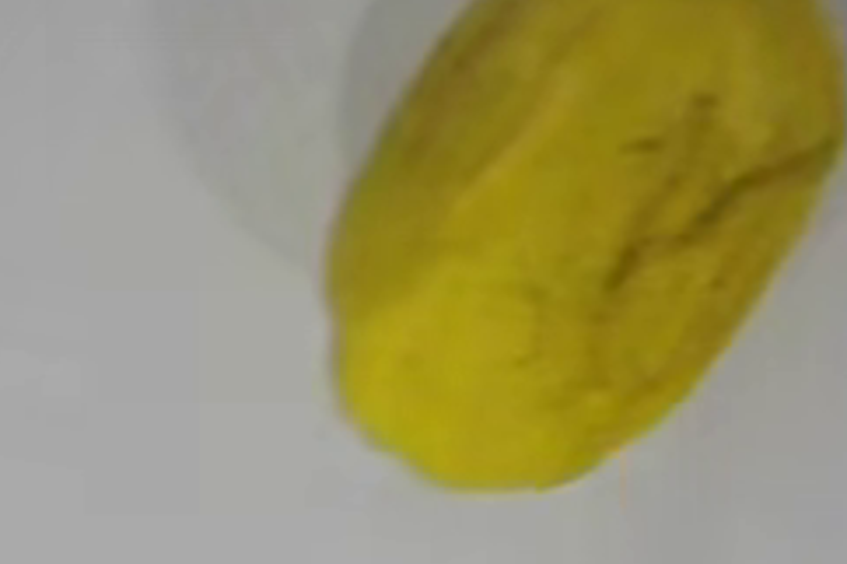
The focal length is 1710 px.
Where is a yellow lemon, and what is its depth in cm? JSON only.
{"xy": [586, 187], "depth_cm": 18.7}
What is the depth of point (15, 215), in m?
0.25
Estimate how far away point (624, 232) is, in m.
0.19
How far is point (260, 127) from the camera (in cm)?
24.0
